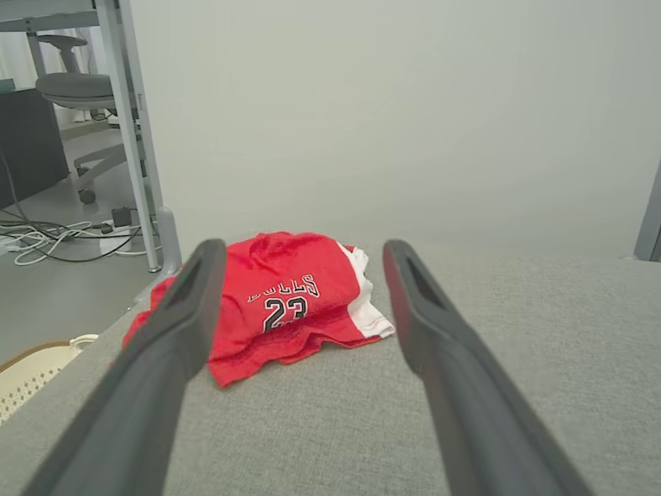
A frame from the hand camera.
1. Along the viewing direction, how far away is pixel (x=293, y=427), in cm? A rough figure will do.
26 cm
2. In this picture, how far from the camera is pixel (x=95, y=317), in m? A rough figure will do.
1.01 m
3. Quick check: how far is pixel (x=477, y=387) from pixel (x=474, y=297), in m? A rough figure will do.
0.33 m
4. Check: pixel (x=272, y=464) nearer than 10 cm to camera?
no
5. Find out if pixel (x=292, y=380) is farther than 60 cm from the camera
no
